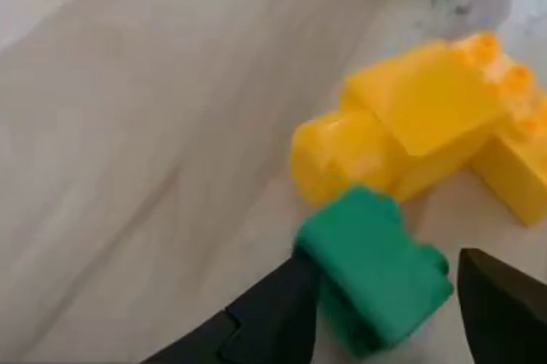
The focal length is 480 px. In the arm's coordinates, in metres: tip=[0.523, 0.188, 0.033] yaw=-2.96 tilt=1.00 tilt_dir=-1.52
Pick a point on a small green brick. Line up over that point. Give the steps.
Small green brick: at (373, 272)
Going straight down, the gripper lands at: (387, 265)
Error right in the picture ≈ -0.006 m
Error up in the picture ≈ -0.007 m
Picture right, in the arm's axes = (cos(yaw), sin(yaw)) = (cos(-2.96), sin(-2.96)) = (-0.984, -0.181)
Picture up, in the arm's axes = (-sin(yaw), cos(yaw)) = (0.181, -0.984)
Move = error right · picture right + error up · picture up = -0.006 · (-0.984, -0.181) + (-0.007) · (0.181, -0.984) = (0.005, 0.008) m
Goal = tip + move = (0.523, 0.188) + (0.005, 0.008) = (0.528, 0.196) m
Length of the move = √(0.005² + 0.008²) = 0.009 m
Lined up to begin with (within 0.02 m)? 0.009 < 0.02, so yes
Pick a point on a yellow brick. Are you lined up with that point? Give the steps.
Yellow brick: at (446, 126)
Going straight down, the gripper lands at: (387, 265)
Error right in the picture ≈ 0.016 m
Error up in the picture ≈ 0.039 m
Picture right, in the arm's axes = (cos(yaw), sin(yaw)) = (cos(-2.96), sin(-2.96)) = (-0.984, -0.181)
Picture up, in the arm's axes = (-sin(yaw), cos(yaw)) = (0.181, -0.984)
Move = error right · picture right + error up · picture up = 0.016 · (-0.984, -0.181) + 0.039 · (0.181, -0.984) = (-0.009, -0.041) m
Goal = tip + move = (0.523, 0.188) + (-0.009, -0.041) = (0.514, 0.147) m
Length of the move = √((-0.009)² + (-0.041)²) = 0.042 m
Lined up (within 0.02 m)? 0.042 ≥ 0.02, so no
